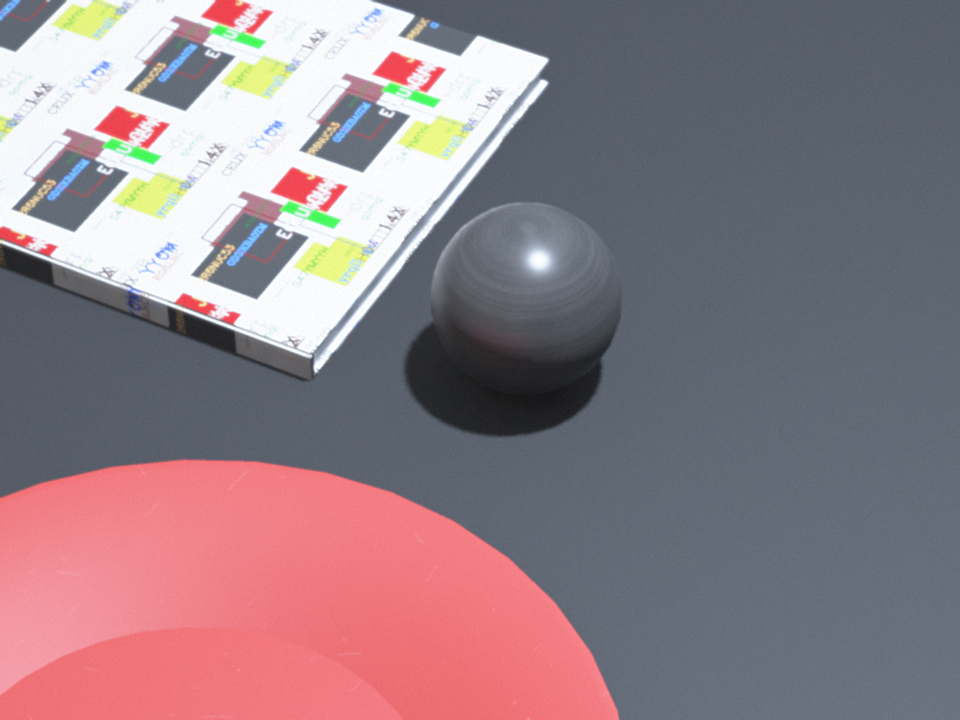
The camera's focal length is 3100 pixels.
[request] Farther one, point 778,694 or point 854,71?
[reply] Point 854,71.
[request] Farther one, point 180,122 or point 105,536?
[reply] Point 180,122.
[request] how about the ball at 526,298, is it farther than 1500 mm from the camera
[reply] No.
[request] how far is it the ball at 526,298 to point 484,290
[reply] 13 mm.
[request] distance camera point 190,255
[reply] 960 mm.
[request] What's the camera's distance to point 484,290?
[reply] 894 mm.
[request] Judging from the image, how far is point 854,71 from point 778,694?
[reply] 271 mm.
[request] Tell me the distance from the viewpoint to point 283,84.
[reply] 1019 mm.
